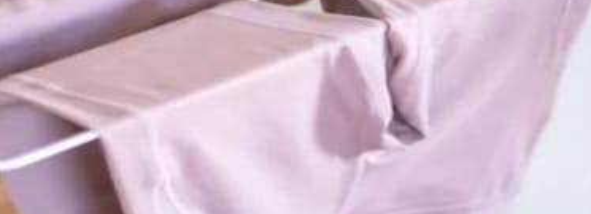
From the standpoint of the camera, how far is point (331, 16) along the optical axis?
0.92 metres

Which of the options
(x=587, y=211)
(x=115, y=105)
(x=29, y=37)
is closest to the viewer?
(x=115, y=105)

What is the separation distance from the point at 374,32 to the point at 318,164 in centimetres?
11

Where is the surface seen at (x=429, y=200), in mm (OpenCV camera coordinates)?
(112, 78, 1109)

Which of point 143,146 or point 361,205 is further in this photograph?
point 361,205

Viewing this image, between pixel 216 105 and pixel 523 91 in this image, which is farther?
pixel 523 91

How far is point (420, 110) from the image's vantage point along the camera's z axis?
958mm

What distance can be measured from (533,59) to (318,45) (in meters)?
0.28

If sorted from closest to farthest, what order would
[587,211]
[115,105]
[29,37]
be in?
[115,105]
[29,37]
[587,211]

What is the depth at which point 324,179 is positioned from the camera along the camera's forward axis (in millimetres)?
965

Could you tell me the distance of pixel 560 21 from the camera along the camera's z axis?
3.54ft

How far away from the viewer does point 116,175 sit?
797 millimetres

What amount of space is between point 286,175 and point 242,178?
5 cm

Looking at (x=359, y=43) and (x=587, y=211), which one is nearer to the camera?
(x=359, y=43)

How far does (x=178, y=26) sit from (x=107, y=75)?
92mm

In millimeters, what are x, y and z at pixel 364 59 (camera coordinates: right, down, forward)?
(46, -32, 891)

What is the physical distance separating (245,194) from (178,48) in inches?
4.3

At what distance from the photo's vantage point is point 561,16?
1.08 metres

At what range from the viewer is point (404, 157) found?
1.04m

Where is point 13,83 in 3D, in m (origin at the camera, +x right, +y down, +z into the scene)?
(-0.17, -0.01, 0.82)

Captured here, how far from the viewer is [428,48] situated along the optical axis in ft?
3.09

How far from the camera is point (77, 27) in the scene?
0.96 meters
